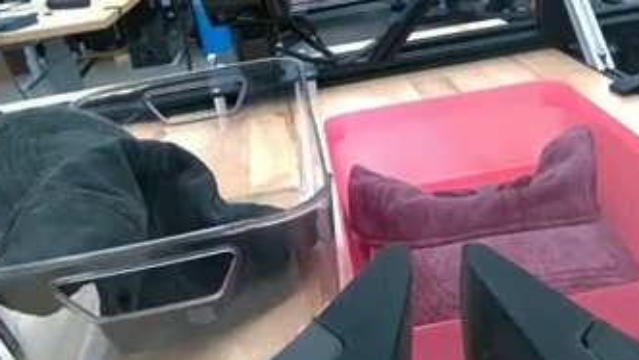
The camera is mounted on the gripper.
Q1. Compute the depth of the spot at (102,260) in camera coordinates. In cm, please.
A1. 28.5

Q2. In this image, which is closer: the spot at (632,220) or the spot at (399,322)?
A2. spot at (399,322)

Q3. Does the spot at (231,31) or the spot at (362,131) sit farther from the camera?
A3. spot at (231,31)

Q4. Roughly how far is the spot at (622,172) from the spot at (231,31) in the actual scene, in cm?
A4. 46.8

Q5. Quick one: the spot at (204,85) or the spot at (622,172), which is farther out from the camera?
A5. spot at (204,85)

